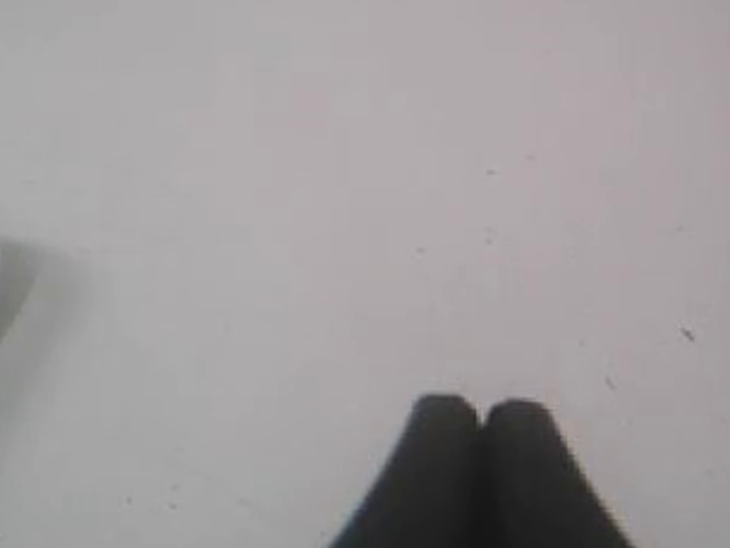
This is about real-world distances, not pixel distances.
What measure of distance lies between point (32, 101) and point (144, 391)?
0.173 metres

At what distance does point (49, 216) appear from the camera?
420mm

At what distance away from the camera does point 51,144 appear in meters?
0.454

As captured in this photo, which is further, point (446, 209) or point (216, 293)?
point (446, 209)

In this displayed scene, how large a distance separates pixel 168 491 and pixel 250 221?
117 millimetres

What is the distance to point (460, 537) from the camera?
0.091m

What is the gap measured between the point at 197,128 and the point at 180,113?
1.3 centimetres

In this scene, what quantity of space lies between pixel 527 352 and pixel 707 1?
26.5 centimetres

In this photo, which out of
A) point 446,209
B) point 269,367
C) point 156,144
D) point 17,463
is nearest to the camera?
point 17,463

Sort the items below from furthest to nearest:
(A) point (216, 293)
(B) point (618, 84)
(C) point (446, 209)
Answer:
1. (B) point (618, 84)
2. (C) point (446, 209)
3. (A) point (216, 293)

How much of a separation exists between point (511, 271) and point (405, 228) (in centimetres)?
4.2

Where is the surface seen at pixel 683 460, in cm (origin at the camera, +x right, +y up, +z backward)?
(9.0, -5.3, -33.2)

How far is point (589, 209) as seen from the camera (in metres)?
0.420

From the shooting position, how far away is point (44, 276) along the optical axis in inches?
15.59

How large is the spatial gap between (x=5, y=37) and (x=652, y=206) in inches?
11.23

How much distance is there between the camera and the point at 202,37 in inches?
20.44

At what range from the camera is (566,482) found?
9.8 cm

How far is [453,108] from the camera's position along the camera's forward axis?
472 mm

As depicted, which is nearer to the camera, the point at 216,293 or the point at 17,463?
the point at 17,463

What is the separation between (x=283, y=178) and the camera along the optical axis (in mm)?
436

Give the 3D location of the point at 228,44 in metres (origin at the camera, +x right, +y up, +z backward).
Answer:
(-0.059, 0.100, -0.514)

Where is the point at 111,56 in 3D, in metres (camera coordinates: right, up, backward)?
(-0.107, 0.092, -0.506)

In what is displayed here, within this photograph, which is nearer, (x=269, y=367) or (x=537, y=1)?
(x=269, y=367)
